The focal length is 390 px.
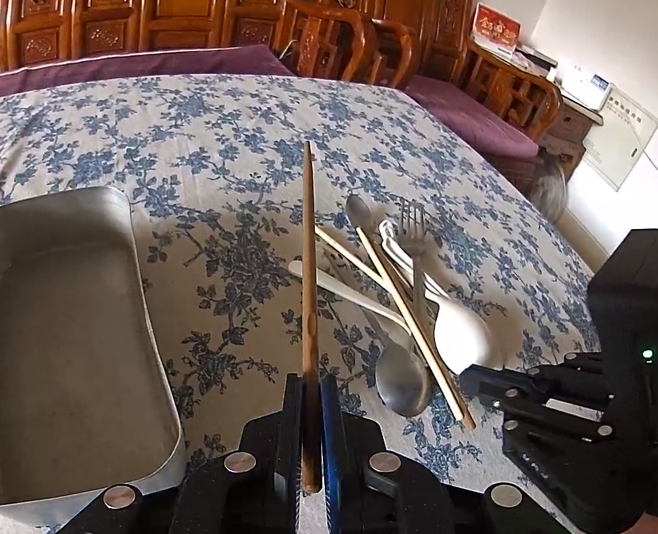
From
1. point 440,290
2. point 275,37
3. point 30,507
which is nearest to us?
point 30,507

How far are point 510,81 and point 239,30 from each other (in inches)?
39.00

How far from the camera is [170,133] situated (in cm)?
41.4

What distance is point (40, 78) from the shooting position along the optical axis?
2.369ft

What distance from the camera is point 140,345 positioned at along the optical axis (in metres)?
0.23

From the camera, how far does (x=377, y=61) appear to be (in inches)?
35.80

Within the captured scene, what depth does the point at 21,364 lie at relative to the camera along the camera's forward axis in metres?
0.18

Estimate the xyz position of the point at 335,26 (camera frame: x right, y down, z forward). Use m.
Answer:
(0.022, -0.595, 0.832)

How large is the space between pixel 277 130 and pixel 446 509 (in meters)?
0.48

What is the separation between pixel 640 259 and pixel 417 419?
0.18 meters

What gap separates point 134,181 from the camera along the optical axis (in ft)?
1.11

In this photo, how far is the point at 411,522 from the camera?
5.9 centimetres

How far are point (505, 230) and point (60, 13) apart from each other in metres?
1.28

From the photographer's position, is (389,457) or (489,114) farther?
(489,114)

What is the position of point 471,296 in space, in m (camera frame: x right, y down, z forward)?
(0.132, 0.026, 0.344)

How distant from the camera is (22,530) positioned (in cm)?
12.0

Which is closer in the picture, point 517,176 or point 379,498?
point 379,498

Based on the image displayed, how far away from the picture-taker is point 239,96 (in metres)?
0.54

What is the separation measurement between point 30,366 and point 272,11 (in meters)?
1.27

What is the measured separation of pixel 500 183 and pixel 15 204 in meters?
0.61

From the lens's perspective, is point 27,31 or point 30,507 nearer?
point 30,507

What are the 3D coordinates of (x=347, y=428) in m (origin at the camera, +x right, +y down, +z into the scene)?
(0.005, 0.041, 0.093)

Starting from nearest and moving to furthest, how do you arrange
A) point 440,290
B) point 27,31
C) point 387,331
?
1. point 387,331
2. point 440,290
3. point 27,31
